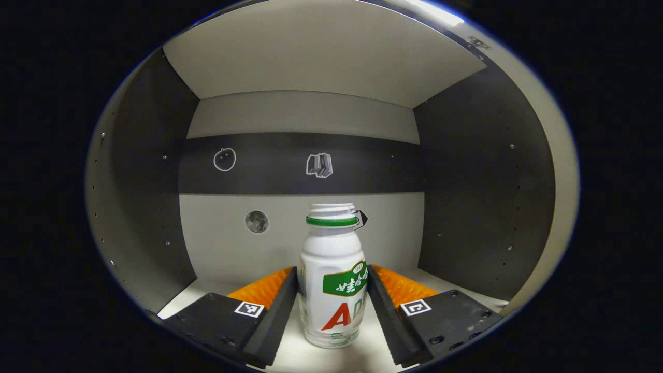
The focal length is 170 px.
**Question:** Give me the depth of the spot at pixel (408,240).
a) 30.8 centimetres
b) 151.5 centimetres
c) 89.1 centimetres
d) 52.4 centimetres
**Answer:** a)

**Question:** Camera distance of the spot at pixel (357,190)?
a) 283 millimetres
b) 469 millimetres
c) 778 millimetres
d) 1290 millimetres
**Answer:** a)

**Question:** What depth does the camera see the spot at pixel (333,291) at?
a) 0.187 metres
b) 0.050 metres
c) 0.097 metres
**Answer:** c)

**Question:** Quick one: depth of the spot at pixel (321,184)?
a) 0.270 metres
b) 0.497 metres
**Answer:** a)

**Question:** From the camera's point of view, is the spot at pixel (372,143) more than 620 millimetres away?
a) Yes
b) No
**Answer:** b)

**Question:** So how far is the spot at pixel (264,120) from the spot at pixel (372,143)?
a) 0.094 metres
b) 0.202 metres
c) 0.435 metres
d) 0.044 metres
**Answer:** b)

